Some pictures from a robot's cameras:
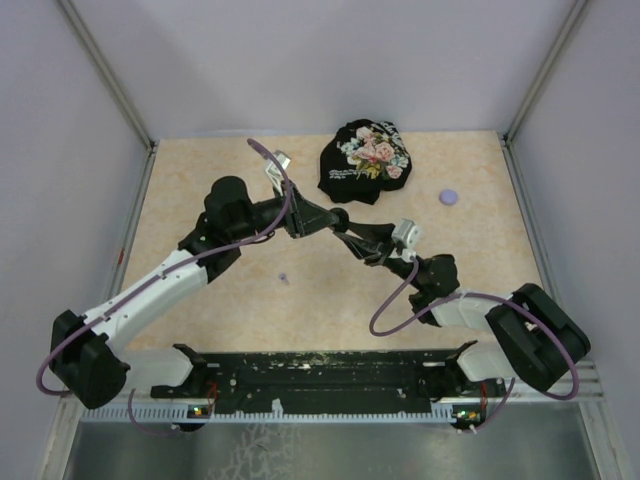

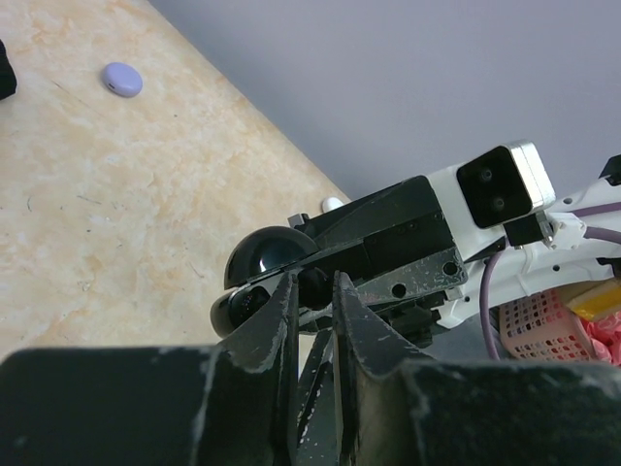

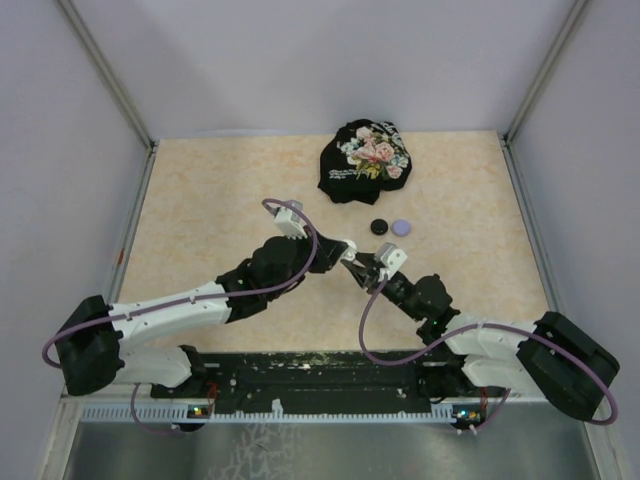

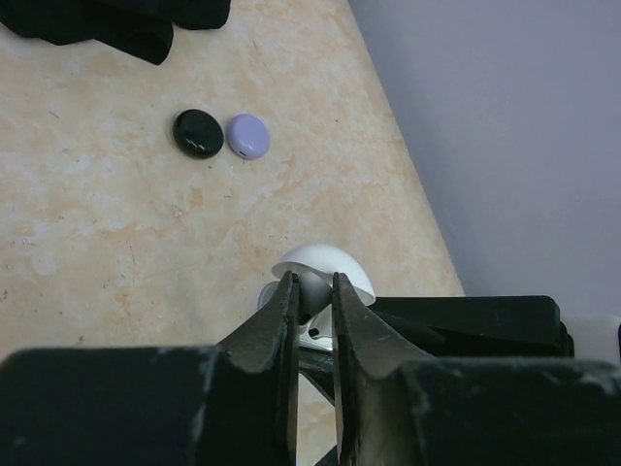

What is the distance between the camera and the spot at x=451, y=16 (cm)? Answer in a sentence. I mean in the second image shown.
The z-distance from the camera to the spot at x=451, y=16 is 57 cm.
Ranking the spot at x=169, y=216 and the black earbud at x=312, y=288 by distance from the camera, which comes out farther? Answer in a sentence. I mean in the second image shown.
Comparing the spot at x=169, y=216 with the black earbud at x=312, y=288, the object at greater depth is the spot at x=169, y=216.
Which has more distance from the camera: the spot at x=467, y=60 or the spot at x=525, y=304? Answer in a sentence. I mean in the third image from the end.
For the spot at x=525, y=304 versus the spot at x=467, y=60, the deeper object is the spot at x=525, y=304.
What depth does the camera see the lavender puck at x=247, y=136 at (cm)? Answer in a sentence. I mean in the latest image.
Measured from the camera, the lavender puck at x=247, y=136 is 40 cm away.
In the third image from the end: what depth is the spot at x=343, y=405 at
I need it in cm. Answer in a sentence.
The depth of the spot at x=343, y=405 is 8 cm.
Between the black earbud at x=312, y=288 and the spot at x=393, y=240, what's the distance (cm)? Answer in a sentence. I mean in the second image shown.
The straight-line distance between the black earbud at x=312, y=288 and the spot at x=393, y=240 is 9 cm.
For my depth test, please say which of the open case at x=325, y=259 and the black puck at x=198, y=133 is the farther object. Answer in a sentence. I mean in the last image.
Checking the open case at x=325, y=259 against the black puck at x=198, y=133, the farther from the camera turns out to be the black puck.
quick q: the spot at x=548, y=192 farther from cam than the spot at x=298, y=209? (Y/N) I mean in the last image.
Y
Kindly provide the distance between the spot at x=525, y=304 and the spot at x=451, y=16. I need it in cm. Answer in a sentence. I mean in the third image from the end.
The direct distance between the spot at x=525, y=304 and the spot at x=451, y=16 works out to 64 cm.
